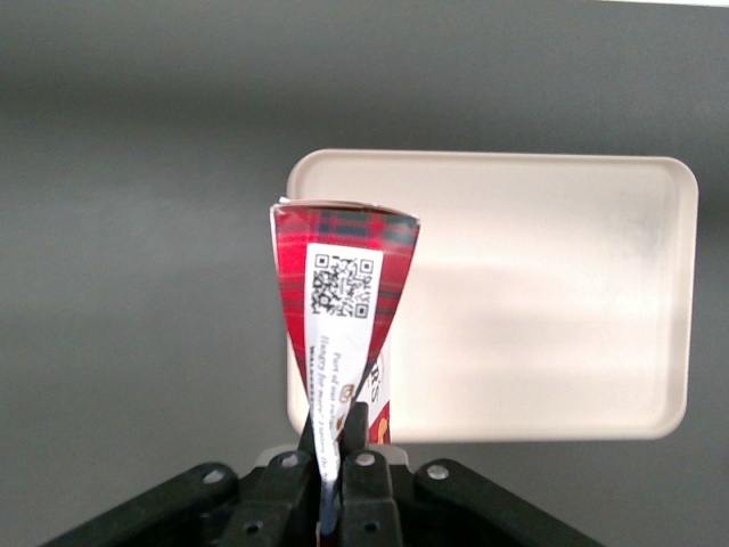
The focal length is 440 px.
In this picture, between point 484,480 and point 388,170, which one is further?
point 388,170

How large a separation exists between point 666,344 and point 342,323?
16.77 inches

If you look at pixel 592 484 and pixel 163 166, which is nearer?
pixel 163 166

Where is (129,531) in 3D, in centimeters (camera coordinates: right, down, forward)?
(-4.9, 5.1, 8.9)

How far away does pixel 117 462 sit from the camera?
0.414 meters

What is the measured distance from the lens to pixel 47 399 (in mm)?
407

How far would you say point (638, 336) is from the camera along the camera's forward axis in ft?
1.379

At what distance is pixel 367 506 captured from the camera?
0.296 ft

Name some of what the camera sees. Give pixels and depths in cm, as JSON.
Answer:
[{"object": "tray", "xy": [537, 295], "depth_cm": 41.5}, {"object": "box", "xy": [342, 292], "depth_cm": 11.3}]

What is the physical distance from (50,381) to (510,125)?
0.486 metres

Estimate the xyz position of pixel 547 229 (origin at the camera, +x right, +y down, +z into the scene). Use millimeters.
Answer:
(167, -47, 411)

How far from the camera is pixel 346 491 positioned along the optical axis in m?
0.100

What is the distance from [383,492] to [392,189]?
333 millimetres

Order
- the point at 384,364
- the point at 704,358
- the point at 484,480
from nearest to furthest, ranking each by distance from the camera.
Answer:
1. the point at 484,480
2. the point at 384,364
3. the point at 704,358

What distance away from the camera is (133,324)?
40.6cm

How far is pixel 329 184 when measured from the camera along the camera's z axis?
403 millimetres

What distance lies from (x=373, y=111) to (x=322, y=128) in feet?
0.158

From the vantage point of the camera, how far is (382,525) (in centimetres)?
8.4
